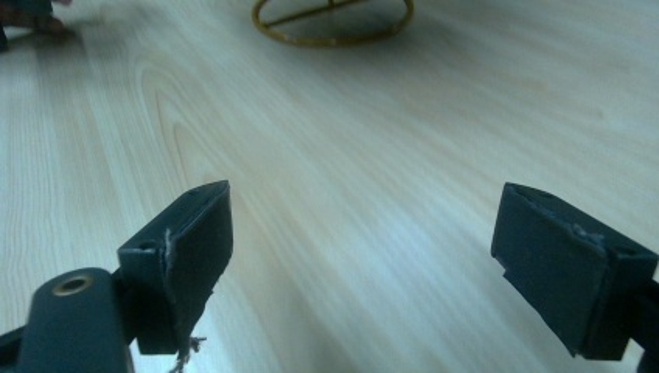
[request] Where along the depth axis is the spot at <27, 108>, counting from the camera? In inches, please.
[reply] 9.7
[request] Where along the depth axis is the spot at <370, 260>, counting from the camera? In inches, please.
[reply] 6.1
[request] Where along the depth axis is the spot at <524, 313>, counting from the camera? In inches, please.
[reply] 5.3
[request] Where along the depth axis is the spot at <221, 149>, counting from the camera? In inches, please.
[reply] 8.2
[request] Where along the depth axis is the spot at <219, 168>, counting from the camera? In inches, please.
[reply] 7.8
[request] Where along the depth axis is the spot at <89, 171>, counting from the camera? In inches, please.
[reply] 7.9
